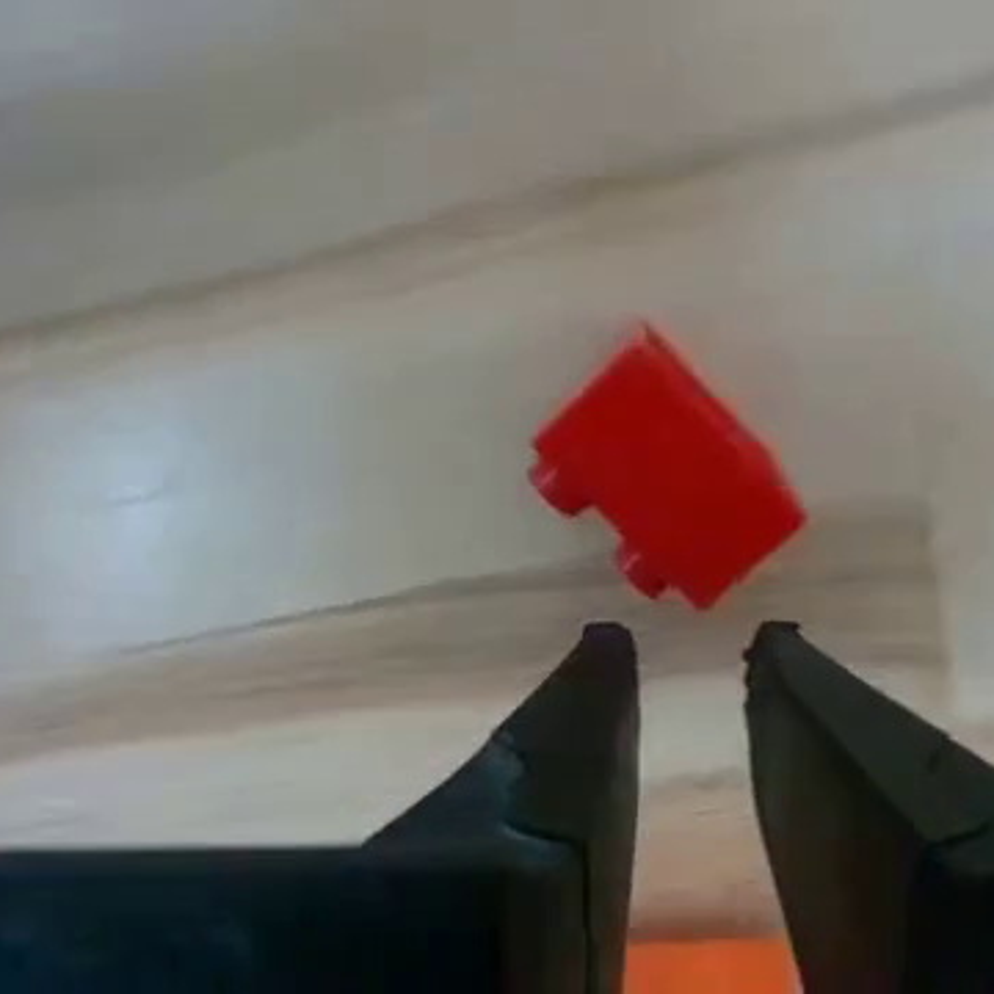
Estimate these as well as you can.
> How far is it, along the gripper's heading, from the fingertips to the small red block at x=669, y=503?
1.7 cm
